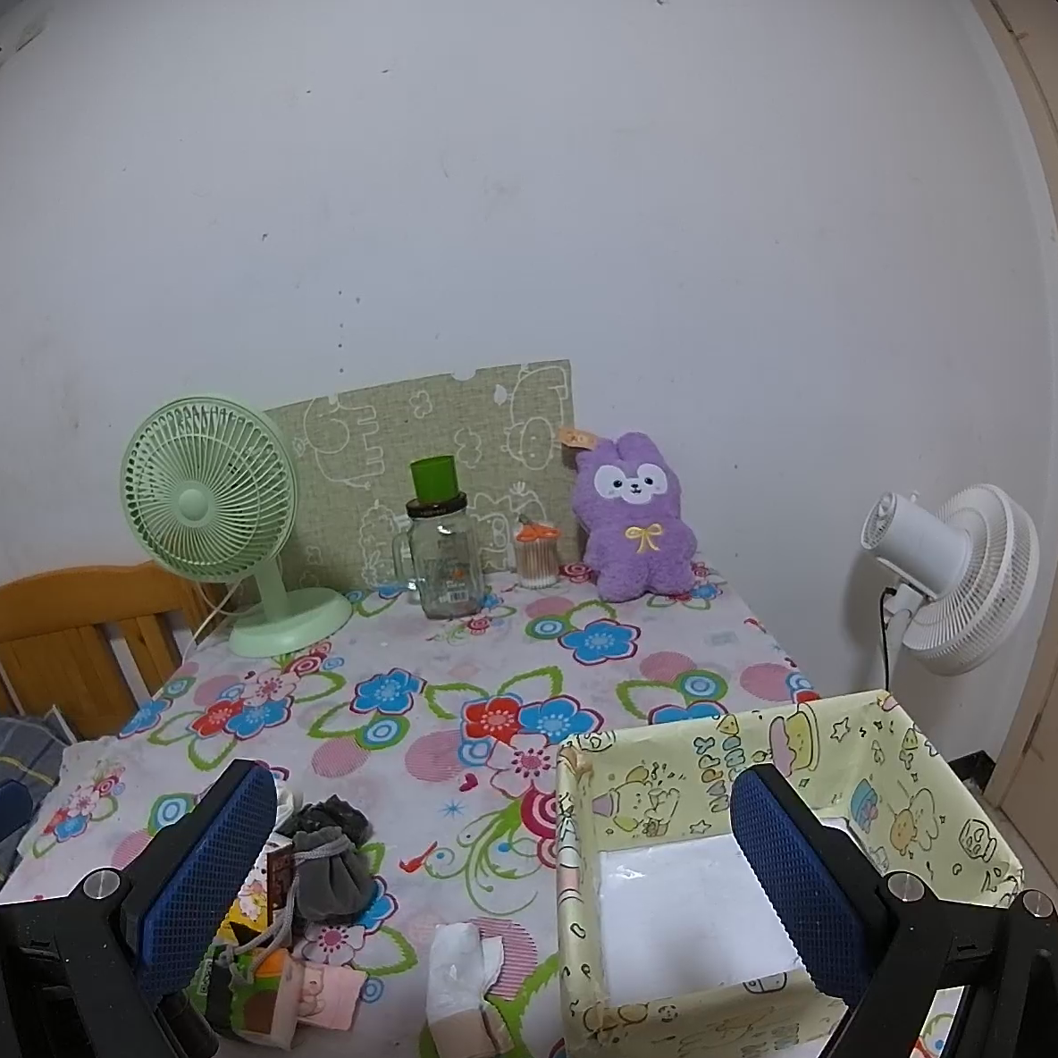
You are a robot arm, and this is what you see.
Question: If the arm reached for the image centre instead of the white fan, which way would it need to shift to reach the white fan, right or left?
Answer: right

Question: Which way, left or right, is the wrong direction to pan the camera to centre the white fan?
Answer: left

